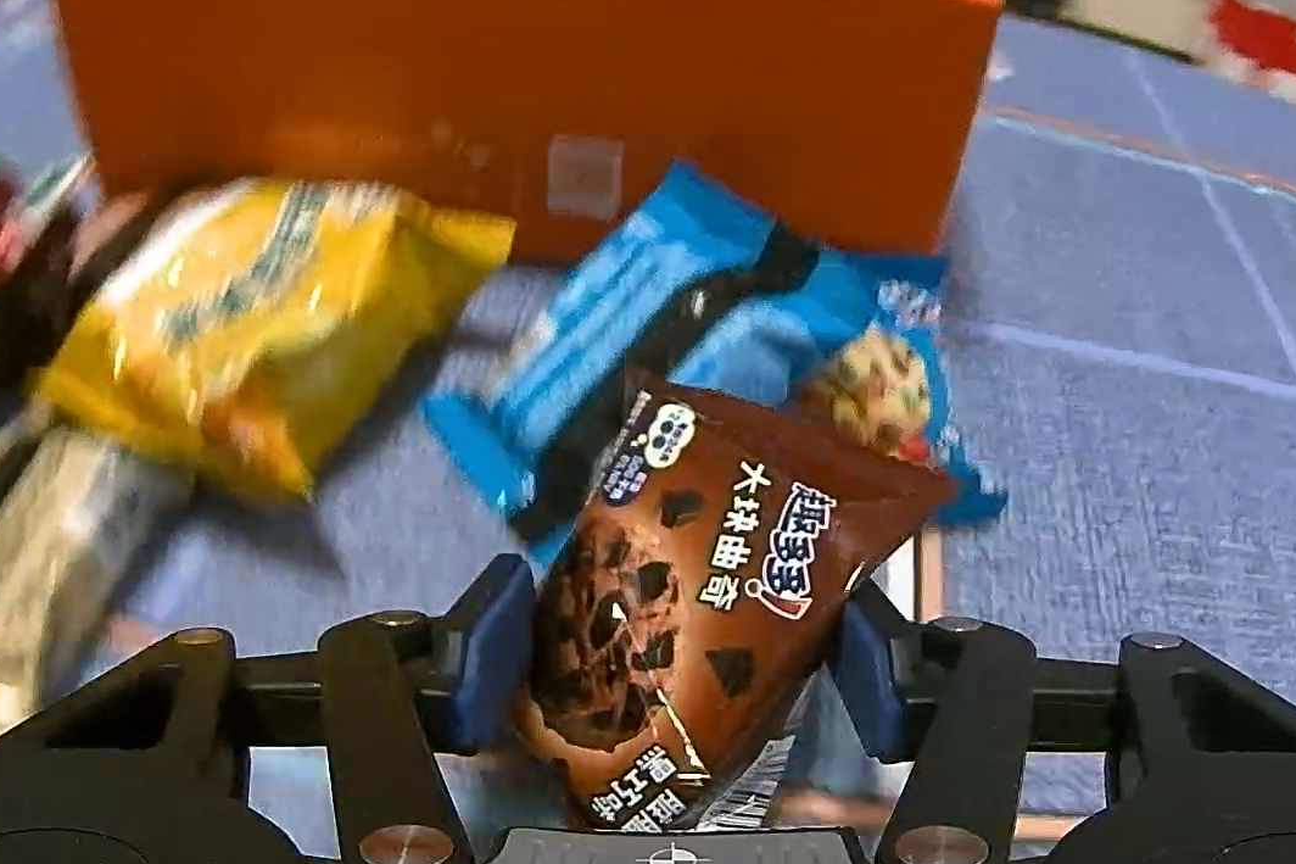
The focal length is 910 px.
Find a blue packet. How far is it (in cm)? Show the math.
Pixel: (702, 291)
Edge pixels: (493, 506), (787, 231)
Apparent size = sqrt((787 - 493)^2 + (506 - 231)^2) = 403 px
Real size ≈ 9.5 cm
Distance from the camera = focal length * real size / apparent size = 910 * 9.5 / 403 = 21.5 cm
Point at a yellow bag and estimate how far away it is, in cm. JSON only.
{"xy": [275, 304], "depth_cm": 19.9}
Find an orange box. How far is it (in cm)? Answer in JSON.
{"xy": [513, 17], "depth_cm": 21.7}
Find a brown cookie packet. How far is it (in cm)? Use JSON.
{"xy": [709, 567], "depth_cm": 12.6}
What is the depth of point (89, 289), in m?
0.214
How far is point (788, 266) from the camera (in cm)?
21.2
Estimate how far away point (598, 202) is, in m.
0.253
